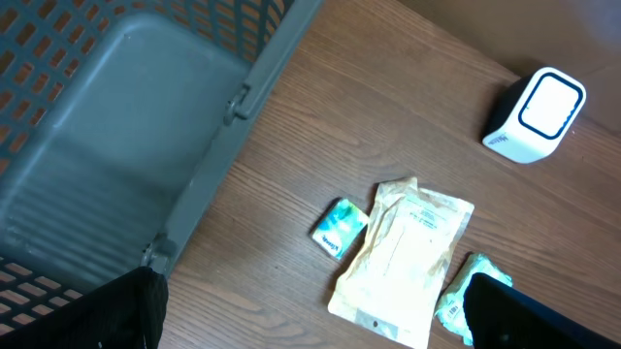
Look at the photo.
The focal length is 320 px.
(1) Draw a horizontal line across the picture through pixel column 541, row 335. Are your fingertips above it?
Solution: yes
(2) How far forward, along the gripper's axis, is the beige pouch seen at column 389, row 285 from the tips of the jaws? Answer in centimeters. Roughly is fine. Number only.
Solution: 25
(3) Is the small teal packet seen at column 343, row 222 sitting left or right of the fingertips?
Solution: right
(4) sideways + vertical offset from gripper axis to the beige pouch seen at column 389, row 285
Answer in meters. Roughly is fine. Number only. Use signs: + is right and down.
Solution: 0.11, 0.26
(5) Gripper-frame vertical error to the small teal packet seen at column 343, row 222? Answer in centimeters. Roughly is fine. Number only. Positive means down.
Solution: 18
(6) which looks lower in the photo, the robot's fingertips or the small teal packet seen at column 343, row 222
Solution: the robot's fingertips
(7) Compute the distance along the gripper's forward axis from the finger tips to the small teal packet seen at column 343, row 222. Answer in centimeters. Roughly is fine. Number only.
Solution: 30
